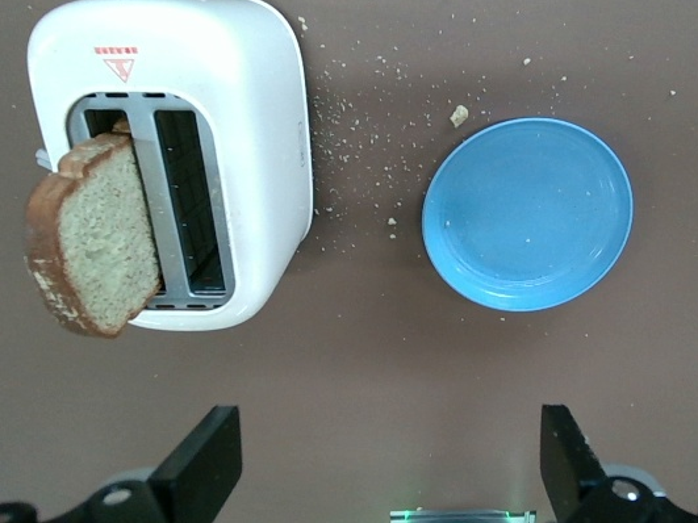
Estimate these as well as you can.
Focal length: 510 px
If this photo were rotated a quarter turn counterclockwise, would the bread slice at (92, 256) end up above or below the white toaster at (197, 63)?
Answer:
Below
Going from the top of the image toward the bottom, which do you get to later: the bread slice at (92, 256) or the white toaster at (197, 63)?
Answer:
The bread slice
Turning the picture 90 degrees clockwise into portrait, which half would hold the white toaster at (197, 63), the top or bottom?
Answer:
Top
